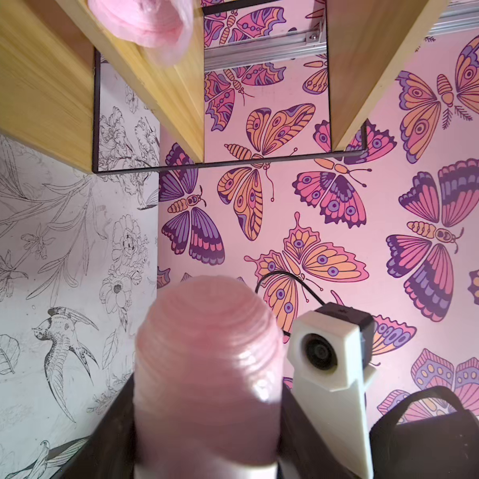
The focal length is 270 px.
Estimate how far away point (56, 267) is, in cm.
33.6
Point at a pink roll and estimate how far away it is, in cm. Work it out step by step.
Position in the image: (238, 373)
Edge pixels: (134, 375), (282, 379)
Apparent span = sqrt((282 - 134)^2 + (379 - 375)^2) = 148 px
Physical span: about 3.9 cm
Distance = focal length * physical span / apparent span = 270 * 3.9 / 148 = 7.1 cm
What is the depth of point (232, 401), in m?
0.064
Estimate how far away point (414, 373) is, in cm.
54.3
